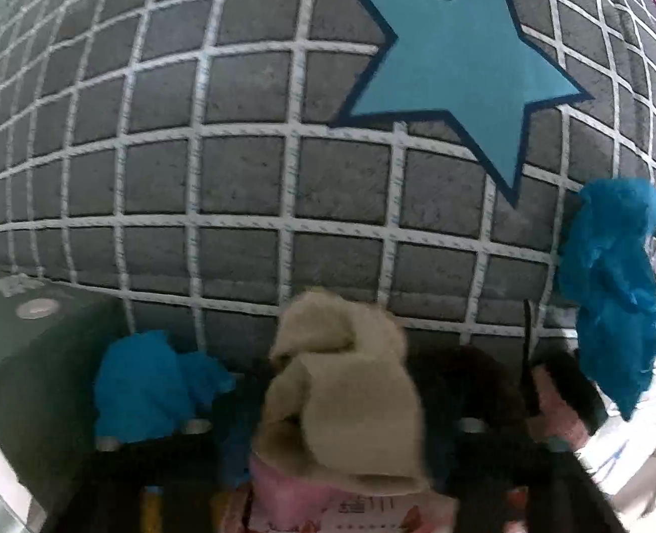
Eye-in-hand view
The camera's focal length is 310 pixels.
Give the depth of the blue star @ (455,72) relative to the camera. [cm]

10.6 cm

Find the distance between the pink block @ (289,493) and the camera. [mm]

93 mm

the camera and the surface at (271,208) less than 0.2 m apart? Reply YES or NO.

YES

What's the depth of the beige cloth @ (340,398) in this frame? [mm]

80 mm

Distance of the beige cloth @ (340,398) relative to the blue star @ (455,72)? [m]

0.134 m

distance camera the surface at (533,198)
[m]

0.117 m

